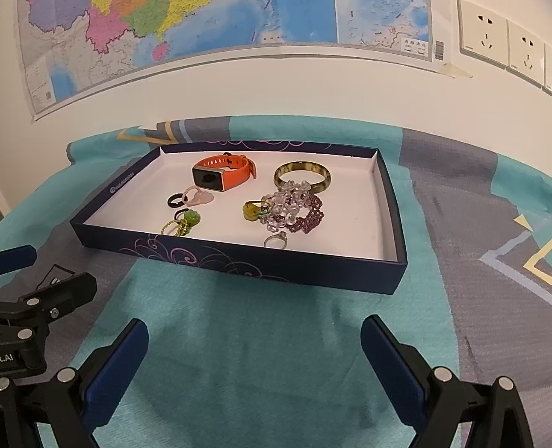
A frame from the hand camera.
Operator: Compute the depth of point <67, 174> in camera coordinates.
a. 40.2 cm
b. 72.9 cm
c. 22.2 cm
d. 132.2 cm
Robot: a. 40.2 cm
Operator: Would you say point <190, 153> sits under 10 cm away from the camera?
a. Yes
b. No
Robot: b. No
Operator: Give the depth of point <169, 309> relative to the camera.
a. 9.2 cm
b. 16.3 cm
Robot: b. 16.3 cm
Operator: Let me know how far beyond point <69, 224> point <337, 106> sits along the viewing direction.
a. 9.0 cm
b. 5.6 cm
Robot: a. 9.0 cm
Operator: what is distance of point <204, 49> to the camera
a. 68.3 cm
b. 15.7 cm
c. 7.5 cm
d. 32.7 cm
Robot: d. 32.7 cm
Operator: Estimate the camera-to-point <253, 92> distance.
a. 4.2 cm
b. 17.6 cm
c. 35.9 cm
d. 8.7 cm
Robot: c. 35.9 cm
